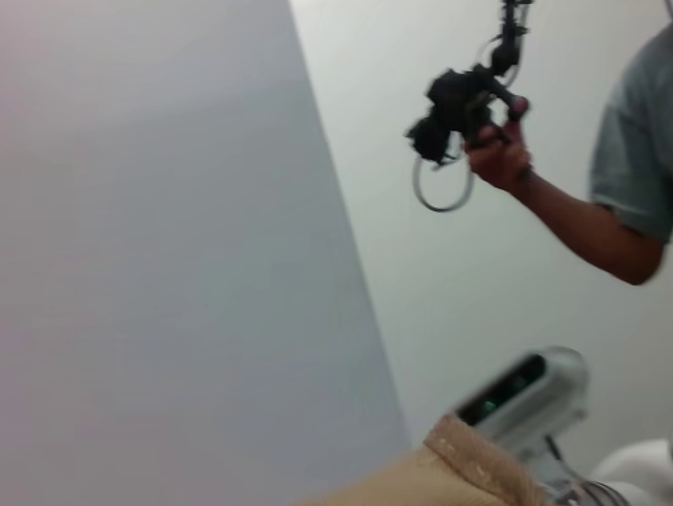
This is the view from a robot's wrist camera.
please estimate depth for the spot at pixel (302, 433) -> ~0.76 metres
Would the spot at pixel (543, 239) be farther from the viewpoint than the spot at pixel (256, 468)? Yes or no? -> yes
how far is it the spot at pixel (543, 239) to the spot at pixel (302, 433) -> ~1.36 metres
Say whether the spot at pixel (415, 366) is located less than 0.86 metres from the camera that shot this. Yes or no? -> no
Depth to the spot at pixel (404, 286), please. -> ~1.97 metres
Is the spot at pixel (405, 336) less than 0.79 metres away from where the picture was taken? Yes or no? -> no
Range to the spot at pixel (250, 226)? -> ~0.81 metres
